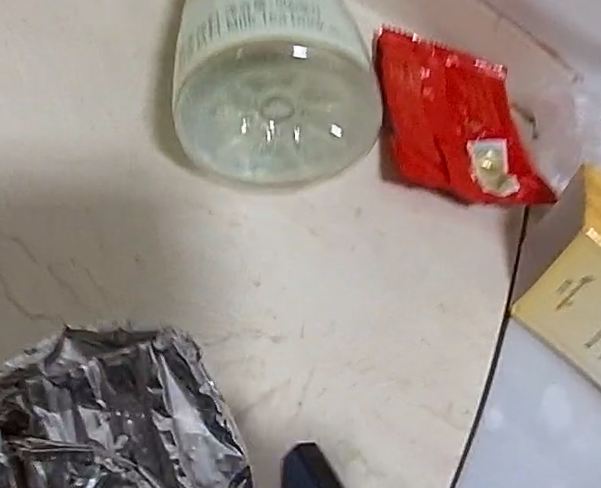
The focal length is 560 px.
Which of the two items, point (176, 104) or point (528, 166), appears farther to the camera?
point (528, 166)

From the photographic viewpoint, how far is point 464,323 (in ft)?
0.694

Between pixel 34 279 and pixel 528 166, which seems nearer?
pixel 34 279

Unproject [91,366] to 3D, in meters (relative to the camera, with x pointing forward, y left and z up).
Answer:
(0.116, 0.046, -0.027)

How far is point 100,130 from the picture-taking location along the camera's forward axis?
194 mm

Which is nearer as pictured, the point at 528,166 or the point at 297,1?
the point at 297,1

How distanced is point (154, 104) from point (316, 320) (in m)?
0.102

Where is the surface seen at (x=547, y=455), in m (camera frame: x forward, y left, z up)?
(0.205, -0.108, -0.081)

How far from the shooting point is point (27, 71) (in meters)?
0.197

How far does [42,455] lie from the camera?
10.5 centimetres

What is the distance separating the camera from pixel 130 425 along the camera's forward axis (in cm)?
11.3

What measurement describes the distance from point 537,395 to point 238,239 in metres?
0.141

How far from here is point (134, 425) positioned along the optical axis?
113 mm

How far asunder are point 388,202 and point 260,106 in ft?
0.233

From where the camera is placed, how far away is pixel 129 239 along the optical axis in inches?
6.94

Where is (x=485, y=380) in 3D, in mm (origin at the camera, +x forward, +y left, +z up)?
(205, -74, -49)

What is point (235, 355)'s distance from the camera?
0.171 m

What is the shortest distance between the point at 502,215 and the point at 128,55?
6.97 inches

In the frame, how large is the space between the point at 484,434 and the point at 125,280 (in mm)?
143

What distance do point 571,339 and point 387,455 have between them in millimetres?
106

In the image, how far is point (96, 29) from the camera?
0.220 metres
